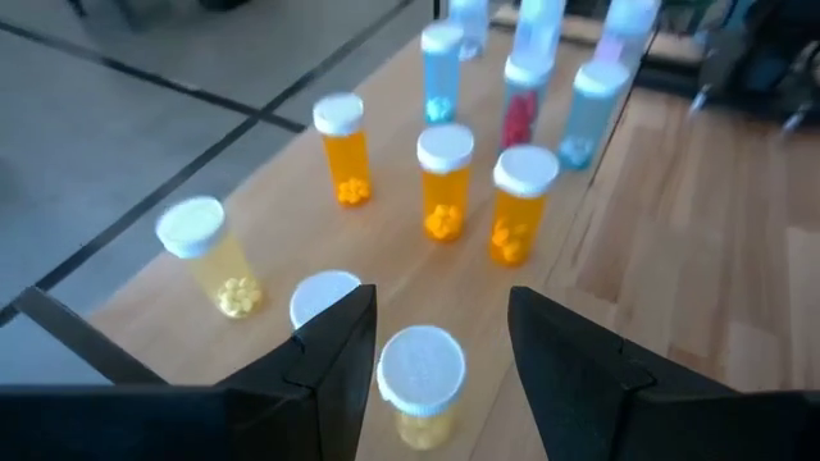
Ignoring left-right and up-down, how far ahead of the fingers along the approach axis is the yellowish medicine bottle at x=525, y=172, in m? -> 0.09
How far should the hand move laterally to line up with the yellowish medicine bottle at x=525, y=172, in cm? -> right 4
